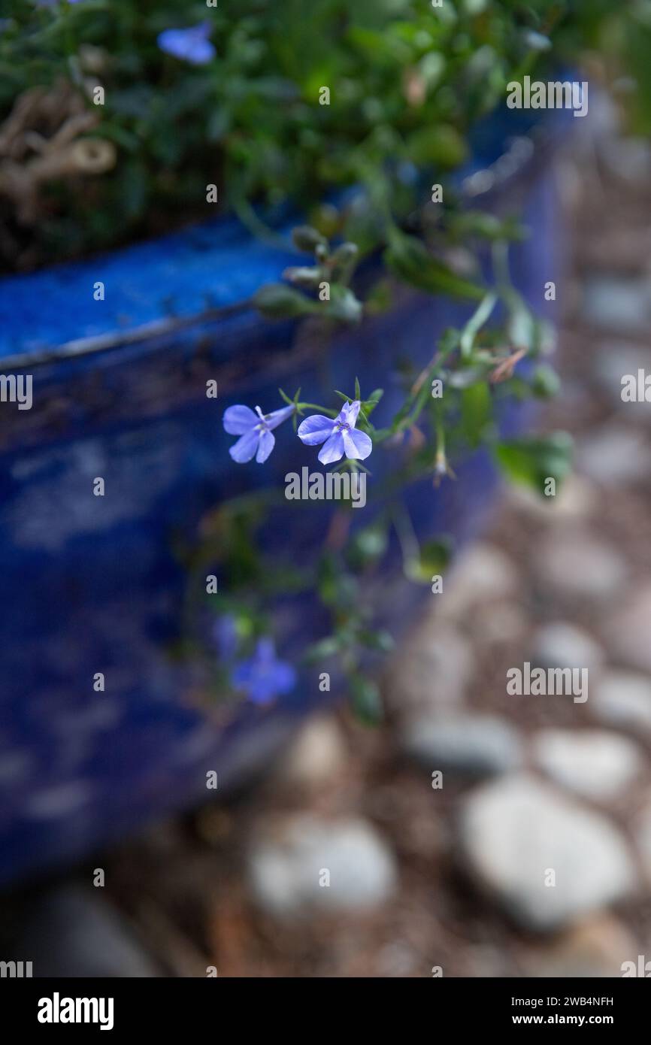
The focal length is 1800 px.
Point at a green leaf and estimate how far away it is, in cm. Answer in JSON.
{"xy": [425, 268], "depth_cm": 45.2}
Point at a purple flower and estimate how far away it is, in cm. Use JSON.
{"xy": [337, 434], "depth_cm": 37.0}
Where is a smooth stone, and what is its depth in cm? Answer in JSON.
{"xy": [540, 847], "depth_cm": 59.0}
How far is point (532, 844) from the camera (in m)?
0.591
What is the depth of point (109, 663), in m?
0.475
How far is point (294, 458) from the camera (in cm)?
46.3
